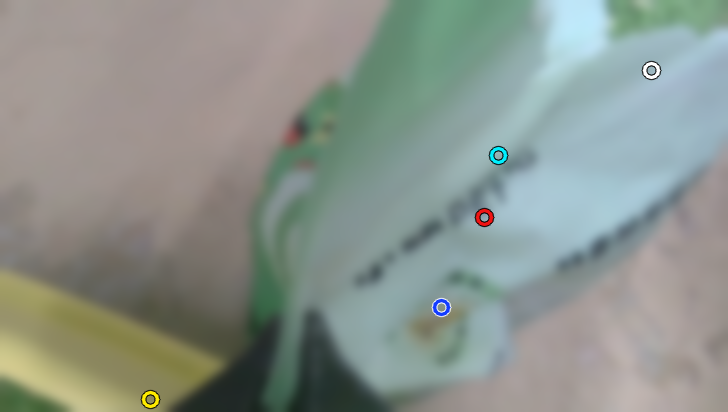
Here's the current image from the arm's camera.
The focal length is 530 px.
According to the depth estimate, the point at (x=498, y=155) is 162 mm from the camera.
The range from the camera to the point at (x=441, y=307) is 180 mm.
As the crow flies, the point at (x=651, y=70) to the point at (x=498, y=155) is 52 mm.
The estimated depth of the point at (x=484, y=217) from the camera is 167 mm.
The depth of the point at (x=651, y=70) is 165 mm.
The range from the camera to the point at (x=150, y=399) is 174 mm.
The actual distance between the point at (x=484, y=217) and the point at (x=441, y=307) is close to 35 mm.
